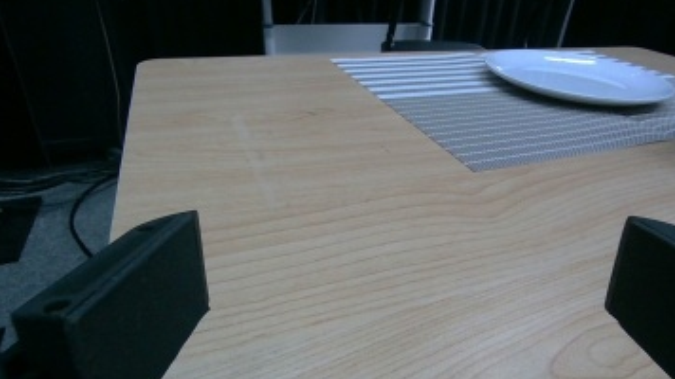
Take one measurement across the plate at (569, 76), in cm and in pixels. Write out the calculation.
Physical size ~ 18.9 cm
Edges: (490, 67), (673, 87)
Size in the image = sqrt((673 - 490)**2 + (87 - 67)**2) = 184 px
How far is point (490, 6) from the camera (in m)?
2.08
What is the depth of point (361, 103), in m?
0.38
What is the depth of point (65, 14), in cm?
106.6
